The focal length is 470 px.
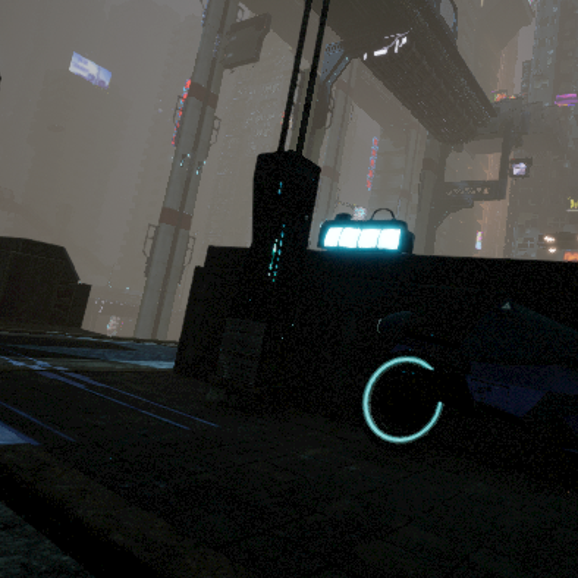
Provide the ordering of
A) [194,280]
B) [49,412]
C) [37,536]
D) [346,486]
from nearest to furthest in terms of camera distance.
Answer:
[37,536] → [346,486] → [49,412] → [194,280]

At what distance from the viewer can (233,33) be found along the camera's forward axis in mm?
33317

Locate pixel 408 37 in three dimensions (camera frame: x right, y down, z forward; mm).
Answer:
(6496, -13619, 23767)

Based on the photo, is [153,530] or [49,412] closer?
[153,530]

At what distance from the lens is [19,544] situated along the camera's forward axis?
2.19 meters

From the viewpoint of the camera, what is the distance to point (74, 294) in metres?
13.2

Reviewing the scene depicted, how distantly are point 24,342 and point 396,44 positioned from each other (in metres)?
23.0

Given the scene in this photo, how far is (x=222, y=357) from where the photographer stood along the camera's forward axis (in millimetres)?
5682

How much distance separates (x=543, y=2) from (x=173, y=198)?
57.4 m

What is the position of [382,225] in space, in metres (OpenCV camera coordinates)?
(1.16, -0.79, 5.59)

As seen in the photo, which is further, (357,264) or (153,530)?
(357,264)

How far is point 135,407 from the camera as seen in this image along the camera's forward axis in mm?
4919

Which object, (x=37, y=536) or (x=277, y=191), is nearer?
(x=37, y=536)

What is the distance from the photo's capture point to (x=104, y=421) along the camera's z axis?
4233mm

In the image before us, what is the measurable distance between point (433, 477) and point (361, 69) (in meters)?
53.4

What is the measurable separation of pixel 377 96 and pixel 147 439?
5715 centimetres

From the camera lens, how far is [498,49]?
7201 cm

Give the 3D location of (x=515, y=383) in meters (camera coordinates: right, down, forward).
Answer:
(1.85, 0.77, 3.63)

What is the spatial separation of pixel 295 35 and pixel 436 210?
78.5 feet

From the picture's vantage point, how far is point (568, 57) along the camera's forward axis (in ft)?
177

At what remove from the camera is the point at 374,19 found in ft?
76.1

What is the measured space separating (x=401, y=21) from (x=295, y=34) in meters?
26.2

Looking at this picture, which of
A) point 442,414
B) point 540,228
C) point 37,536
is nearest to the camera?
point 37,536
